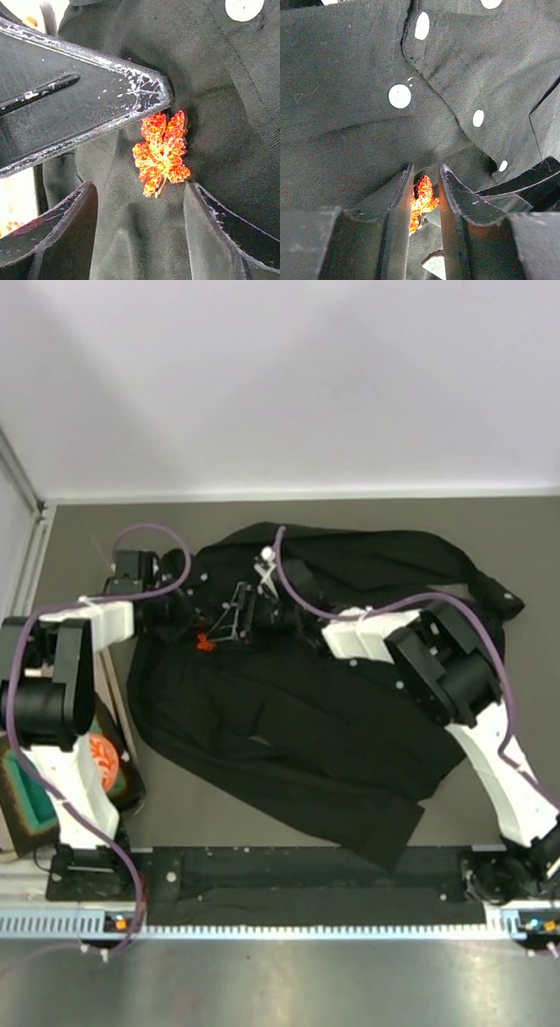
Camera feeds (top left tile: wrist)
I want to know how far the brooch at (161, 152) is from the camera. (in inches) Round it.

The camera is 6 inches from the brooch at (161, 152).

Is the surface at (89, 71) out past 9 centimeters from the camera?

yep

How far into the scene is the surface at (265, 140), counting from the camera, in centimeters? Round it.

Approximately 10 centimeters.

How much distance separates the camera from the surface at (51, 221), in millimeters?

Looks like 96 millimeters.

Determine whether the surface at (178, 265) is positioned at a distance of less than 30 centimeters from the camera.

yep

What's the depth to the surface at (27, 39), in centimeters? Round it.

About 13 centimeters from the camera.

